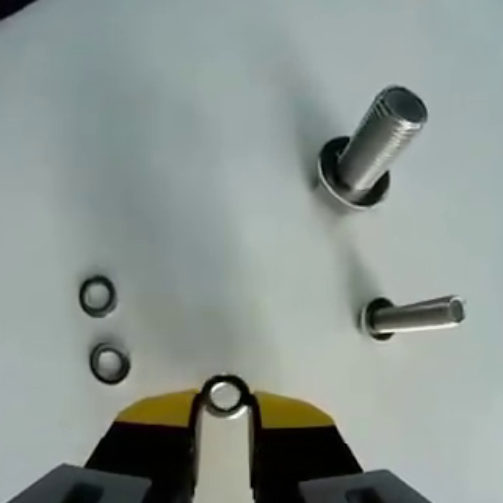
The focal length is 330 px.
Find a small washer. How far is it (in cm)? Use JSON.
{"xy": [96, 296], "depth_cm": 14.2}
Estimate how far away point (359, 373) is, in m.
0.130
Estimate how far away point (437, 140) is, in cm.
15.9
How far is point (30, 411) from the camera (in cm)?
12.9
